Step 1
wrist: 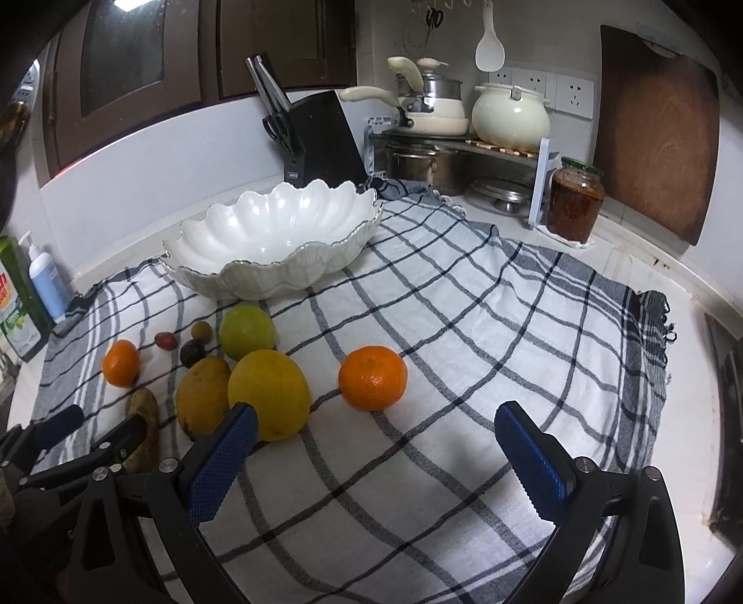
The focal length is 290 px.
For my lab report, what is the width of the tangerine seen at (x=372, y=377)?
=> Approximately 0.046 m
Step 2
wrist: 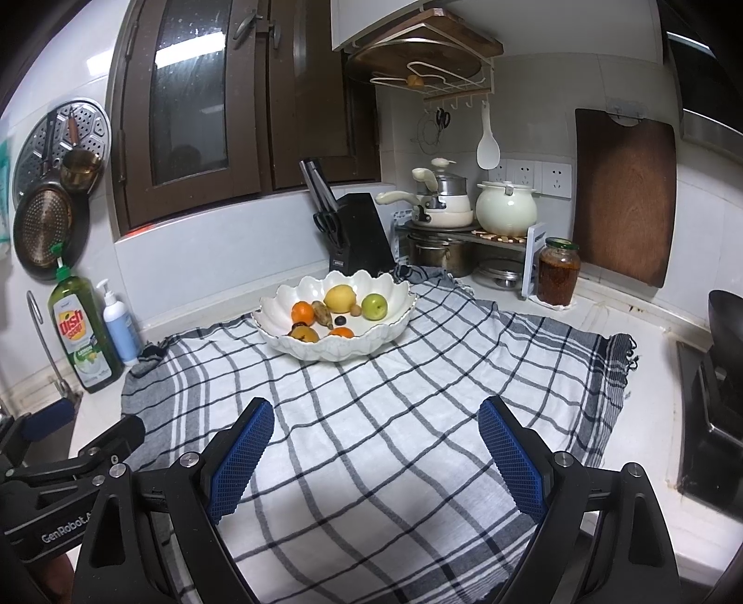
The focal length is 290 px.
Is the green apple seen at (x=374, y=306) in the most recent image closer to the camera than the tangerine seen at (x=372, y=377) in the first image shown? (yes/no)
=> No
